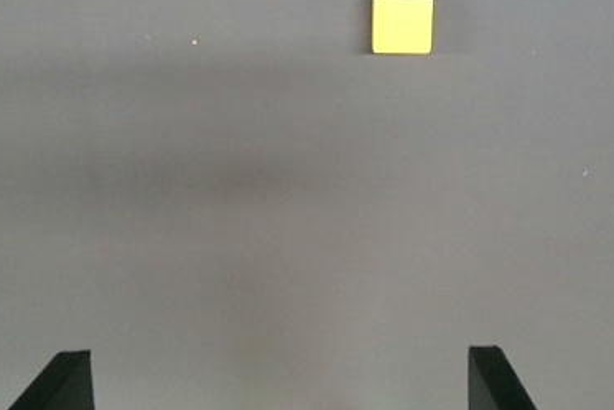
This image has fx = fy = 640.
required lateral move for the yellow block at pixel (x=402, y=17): right
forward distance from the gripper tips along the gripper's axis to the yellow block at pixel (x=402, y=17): 0.40 m
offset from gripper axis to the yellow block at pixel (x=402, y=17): 0.08 m to the right; 0.11 m up
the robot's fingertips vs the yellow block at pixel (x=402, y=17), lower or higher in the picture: lower
